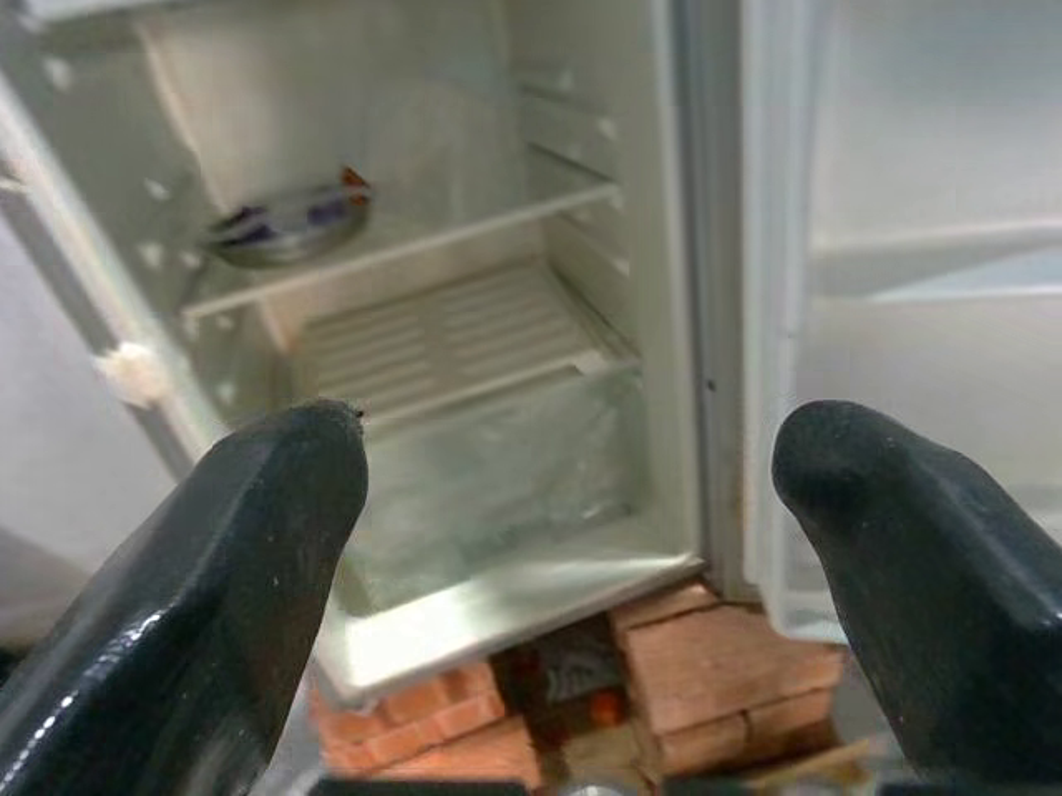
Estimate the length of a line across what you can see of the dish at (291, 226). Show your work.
Actual span: about 13.0 cm
Edges: (213, 256), (371, 197)
Span in pixels = sqrt((371 - 213)^2 + (256 - 197)^2) = 169 px
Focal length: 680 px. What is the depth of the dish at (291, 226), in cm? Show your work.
Depth = focal length * actual span / span in pixels = 680 * 13.0 / 169 = 52.3 cm
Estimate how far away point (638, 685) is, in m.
0.700
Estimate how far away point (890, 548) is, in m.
0.077
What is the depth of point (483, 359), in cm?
64.9
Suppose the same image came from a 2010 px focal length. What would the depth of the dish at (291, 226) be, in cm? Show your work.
Depth = focal length * actual span / span in pixels = 2010 * 13.0 / 169 = 154.6 cm
